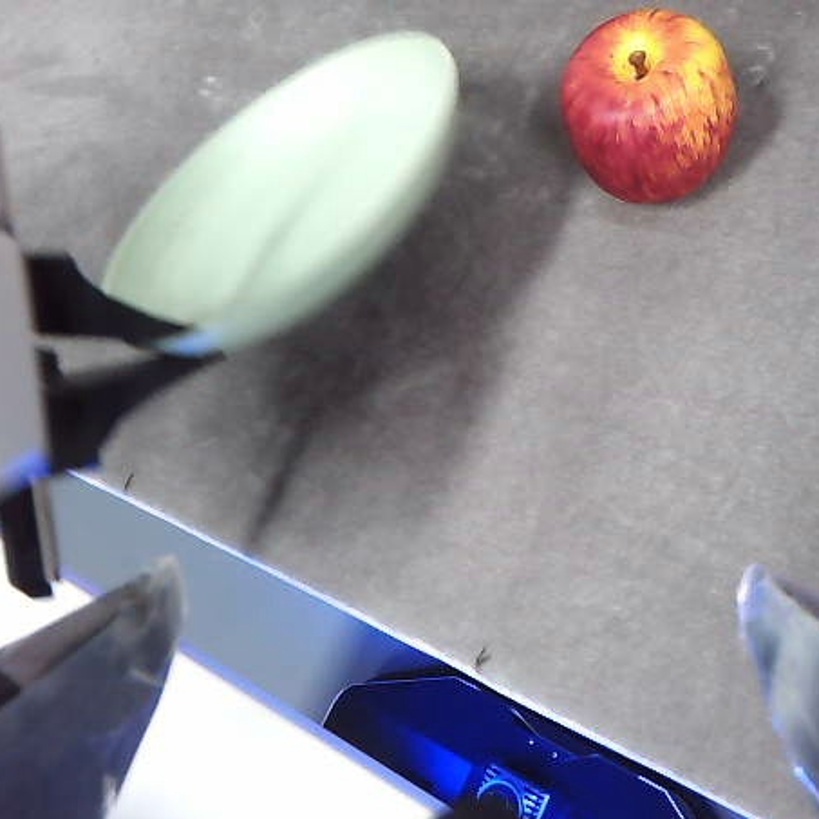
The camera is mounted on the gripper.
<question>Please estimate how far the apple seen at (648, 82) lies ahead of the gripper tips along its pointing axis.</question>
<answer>About 23.7 cm.</answer>
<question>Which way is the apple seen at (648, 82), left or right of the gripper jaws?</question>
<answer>Right.</answer>
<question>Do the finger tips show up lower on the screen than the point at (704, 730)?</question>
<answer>No.</answer>
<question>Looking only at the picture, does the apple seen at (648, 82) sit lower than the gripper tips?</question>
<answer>No.</answer>
